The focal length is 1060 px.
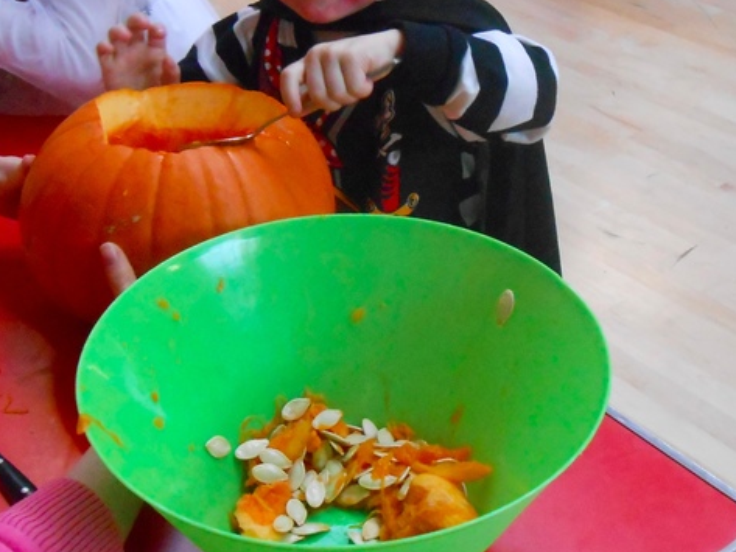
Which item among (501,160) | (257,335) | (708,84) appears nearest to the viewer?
(257,335)

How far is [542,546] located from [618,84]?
2057mm

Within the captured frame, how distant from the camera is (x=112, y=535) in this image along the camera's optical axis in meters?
0.65

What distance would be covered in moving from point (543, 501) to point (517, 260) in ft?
0.53

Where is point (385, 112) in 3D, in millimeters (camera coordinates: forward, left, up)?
(1078, -18, 168)

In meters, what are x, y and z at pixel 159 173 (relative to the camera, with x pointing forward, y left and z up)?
(0.87, 0.17, 0.09)

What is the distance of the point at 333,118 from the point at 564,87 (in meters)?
1.58

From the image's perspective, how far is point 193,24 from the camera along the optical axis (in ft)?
4.63

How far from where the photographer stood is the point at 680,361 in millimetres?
1777

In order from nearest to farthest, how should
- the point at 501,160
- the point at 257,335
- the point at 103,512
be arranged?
the point at 103,512 < the point at 257,335 < the point at 501,160

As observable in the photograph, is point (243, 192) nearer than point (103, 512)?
No

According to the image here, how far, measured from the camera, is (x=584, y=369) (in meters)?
0.65

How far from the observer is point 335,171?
3.79 feet

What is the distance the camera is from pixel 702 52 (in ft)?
8.95

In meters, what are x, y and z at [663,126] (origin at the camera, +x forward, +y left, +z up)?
(2.42, -0.68, 0.34)

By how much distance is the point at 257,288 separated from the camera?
776 millimetres

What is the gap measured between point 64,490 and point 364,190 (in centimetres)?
56

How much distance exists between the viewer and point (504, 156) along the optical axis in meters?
1.16

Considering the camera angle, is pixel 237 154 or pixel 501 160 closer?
pixel 237 154

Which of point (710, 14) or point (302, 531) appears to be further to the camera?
point (710, 14)

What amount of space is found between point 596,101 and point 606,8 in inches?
23.1

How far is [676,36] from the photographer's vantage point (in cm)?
281

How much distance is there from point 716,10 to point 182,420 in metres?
2.62
